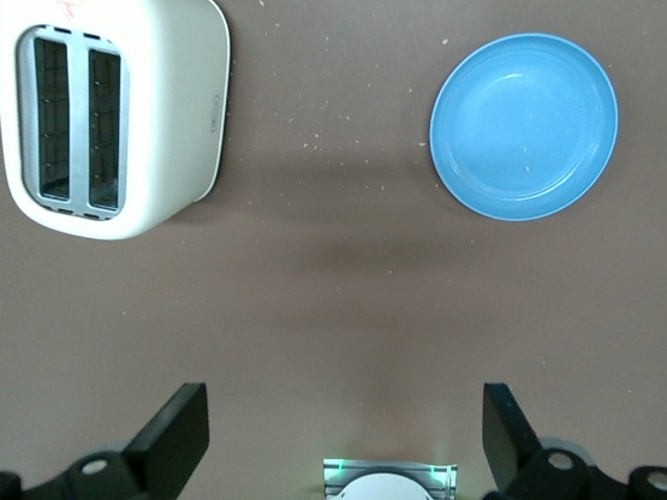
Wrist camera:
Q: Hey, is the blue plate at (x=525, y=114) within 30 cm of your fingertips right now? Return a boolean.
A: False
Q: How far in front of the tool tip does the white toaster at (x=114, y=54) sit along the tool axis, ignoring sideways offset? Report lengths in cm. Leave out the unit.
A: 22.9
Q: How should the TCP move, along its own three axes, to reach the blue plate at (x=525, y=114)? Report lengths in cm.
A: right: 17.2, up: 14.2 and forward: 35.7
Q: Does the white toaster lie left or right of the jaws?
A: left
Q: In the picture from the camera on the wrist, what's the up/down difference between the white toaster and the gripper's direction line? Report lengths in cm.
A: up: 17.5
